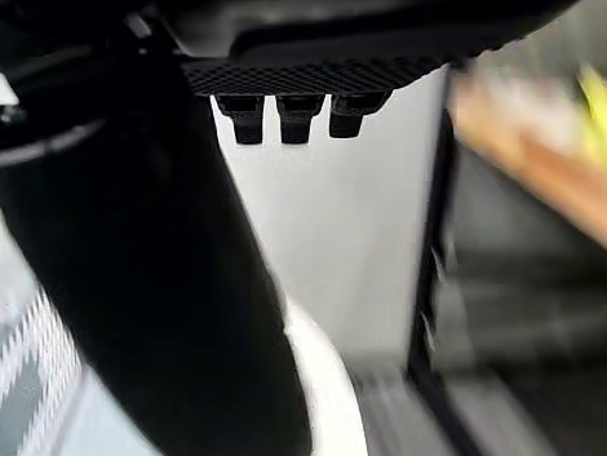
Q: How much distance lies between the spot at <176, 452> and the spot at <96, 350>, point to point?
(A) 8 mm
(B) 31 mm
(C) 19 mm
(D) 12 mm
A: (B) 31 mm
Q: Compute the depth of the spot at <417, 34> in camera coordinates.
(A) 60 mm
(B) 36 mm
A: (A) 60 mm
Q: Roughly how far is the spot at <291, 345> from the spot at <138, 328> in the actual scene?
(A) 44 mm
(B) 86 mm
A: (A) 44 mm
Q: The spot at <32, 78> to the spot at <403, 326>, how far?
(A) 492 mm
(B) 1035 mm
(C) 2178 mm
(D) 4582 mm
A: (B) 1035 mm
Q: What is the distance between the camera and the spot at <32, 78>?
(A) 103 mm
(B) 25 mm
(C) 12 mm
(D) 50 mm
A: (D) 50 mm
